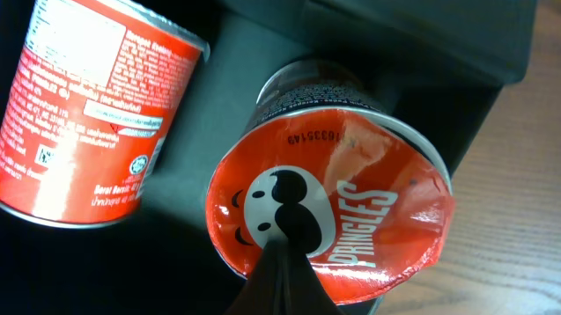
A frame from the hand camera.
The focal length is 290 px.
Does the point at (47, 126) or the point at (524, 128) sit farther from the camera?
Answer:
The point at (524, 128), it's more distant.
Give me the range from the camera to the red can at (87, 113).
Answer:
Maybe 11.2 centimeters.
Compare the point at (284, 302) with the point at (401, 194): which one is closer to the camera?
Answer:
Looks like the point at (284, 302).
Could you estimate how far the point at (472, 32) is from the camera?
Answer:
That's 9.6 centimeters.
